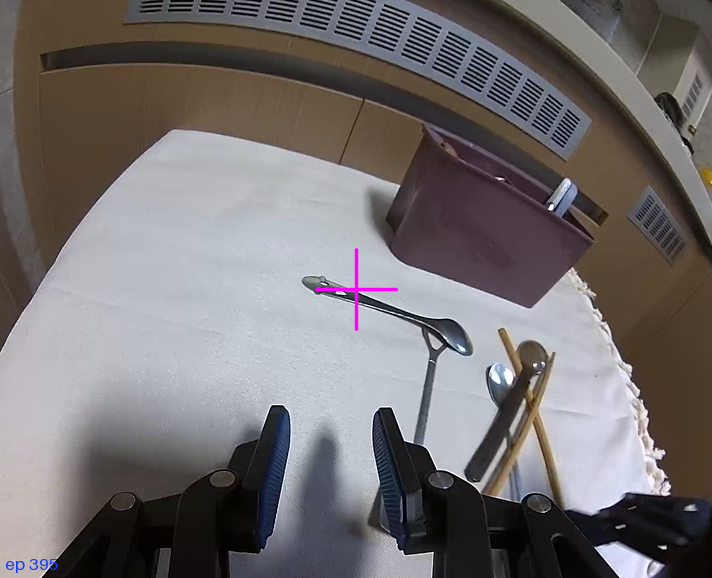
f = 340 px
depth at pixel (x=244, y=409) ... 15.1 cm
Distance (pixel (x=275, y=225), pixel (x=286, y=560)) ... 23.1 cm
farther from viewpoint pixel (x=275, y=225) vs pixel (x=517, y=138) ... Pixel (x=517, y=138)
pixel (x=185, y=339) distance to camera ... 16.5 cm
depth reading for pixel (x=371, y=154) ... 38.9 cm
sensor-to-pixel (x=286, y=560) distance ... 10.6 cm
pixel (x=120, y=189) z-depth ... 22.9 cm
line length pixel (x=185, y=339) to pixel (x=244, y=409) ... 5.3 cm
